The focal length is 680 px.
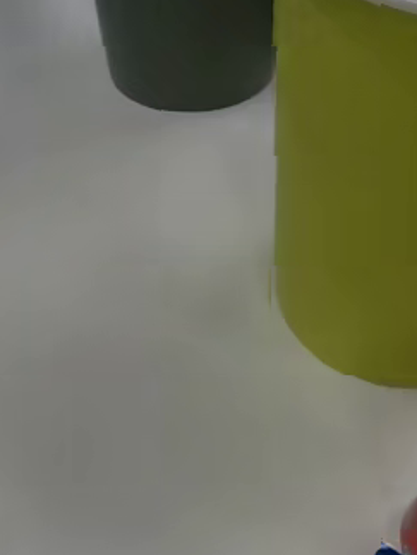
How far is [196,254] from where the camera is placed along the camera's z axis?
0.501 metres

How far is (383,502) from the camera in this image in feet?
1.193

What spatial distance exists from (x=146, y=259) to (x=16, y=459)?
0.598 ft

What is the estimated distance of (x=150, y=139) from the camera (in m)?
0.601

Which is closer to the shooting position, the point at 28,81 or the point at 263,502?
the point at 263,502

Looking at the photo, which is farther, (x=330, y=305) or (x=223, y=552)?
(x=330, y=305)

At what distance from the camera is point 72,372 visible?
0.425 meters

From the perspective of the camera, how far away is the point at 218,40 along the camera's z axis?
57.4 centimetres

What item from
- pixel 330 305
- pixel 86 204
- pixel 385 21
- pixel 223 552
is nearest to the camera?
pixel 385 21

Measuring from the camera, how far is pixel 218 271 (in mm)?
488

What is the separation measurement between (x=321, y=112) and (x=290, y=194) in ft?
0.217

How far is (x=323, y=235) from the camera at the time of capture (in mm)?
361

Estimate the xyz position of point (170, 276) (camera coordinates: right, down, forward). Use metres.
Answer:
(-0.027, 0.000, 0.485)

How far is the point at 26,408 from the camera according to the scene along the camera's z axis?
0.404 meters

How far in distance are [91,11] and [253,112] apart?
0.865ft

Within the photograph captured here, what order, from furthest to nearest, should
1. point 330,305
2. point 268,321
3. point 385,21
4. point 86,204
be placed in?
point 86,204 → point 268,321 → point 330,305 → point 385,21

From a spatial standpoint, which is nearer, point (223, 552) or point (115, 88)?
point (223, 552)

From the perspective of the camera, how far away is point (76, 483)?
1.207 feet

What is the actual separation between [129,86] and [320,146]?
350mm

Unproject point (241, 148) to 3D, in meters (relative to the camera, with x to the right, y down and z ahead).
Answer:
(0.025, -0.105, 0.586)

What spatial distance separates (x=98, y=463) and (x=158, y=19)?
1.187ft

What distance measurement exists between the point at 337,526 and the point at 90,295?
228 millimetres

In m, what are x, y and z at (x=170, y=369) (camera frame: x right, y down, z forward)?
(-0.024, 0.059, 0.427)
